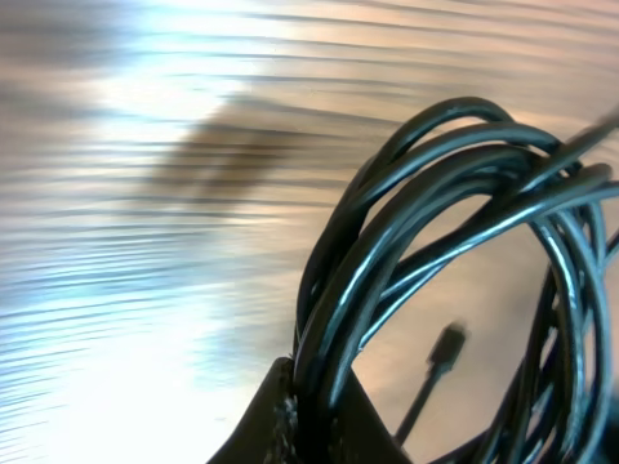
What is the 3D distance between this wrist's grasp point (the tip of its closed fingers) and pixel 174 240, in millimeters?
91

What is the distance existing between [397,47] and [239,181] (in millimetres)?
86

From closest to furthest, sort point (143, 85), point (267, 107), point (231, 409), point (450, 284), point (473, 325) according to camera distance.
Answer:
point (143, 85)
point (267, 107)
point (231, 409)
point (450, 284)
point (473, 325)

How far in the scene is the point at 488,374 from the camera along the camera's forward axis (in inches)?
11.78

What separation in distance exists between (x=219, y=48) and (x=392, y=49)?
72 mm

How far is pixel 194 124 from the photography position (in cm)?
15.0

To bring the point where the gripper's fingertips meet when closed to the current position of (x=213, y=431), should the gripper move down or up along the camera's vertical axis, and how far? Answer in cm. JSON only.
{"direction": "down", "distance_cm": 6.5}

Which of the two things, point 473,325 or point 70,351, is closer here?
point 70,351

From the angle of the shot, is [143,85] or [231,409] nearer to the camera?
[143,85]

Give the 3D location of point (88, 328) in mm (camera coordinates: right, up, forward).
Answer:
(-84, -37, 161)

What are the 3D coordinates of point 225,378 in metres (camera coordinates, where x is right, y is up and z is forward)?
(-0.040, -0.069, 0.198)

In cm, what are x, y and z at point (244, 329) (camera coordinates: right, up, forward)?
(-3.0, -4.4, 19.2)

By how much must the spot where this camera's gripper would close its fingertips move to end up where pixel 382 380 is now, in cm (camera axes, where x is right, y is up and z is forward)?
(4.2, -5.5, 15.4)

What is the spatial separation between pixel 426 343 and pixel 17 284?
0.689ft

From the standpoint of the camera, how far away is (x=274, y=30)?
0.490 ft

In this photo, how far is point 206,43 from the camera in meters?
0.142

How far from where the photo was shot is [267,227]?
0.582 feet

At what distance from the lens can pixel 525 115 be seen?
0.219 m

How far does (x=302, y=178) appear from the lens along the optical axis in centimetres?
17.6

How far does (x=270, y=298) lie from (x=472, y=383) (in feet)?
0.612

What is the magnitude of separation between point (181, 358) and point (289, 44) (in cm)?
13.7

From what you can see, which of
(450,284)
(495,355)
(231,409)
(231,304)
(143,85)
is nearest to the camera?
(143,85)

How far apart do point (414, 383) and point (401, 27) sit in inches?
8.10

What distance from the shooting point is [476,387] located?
0.300 m

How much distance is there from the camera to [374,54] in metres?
0.169

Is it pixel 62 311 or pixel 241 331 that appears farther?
pixel 241 331

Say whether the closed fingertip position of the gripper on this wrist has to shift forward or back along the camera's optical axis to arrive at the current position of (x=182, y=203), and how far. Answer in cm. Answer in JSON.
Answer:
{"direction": "forward", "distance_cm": 6.3}
